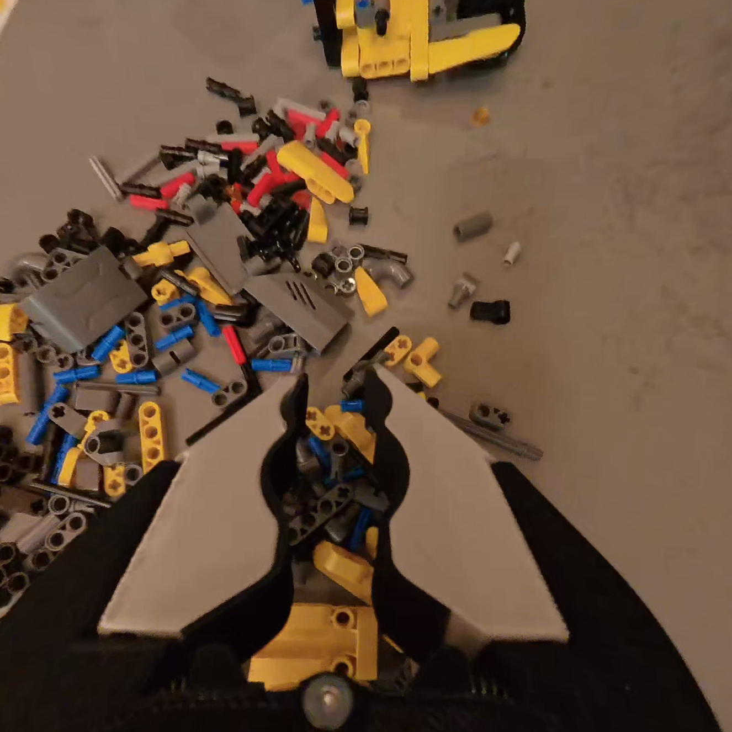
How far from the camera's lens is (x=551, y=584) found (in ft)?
0.225

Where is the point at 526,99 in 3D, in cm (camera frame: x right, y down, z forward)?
(7.8, -12.7, 24.6)

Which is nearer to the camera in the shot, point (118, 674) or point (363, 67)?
point (118, 674)

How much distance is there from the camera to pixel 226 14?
0.243 metres

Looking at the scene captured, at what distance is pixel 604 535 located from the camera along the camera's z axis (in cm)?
17.4

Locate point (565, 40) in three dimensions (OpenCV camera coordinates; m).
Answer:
(0.101, -0.163, 0.262)

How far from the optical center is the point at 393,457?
9.9 centimetres

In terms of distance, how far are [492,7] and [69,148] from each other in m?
0.201

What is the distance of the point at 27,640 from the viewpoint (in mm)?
54

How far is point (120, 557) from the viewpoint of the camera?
0.067 m

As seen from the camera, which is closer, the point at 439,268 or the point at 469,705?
the point at 469,705

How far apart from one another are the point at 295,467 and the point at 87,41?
0.246 meters

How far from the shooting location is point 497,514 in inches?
3.22

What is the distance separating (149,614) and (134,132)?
0.222 meters

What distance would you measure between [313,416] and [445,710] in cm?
13.3

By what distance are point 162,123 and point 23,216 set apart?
0.246 ft

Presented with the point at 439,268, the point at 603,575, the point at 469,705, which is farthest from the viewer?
the point at 439,268

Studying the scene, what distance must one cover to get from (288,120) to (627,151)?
0.539 ft

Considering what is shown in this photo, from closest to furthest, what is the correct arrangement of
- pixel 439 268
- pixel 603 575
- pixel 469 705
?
pixel 469 705 < pixel 603 575 < pixel 439 268

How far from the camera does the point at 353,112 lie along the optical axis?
226mm

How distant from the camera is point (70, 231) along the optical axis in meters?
0.185

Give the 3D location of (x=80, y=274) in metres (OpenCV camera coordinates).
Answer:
(-0.105, -0.031, 0.162)
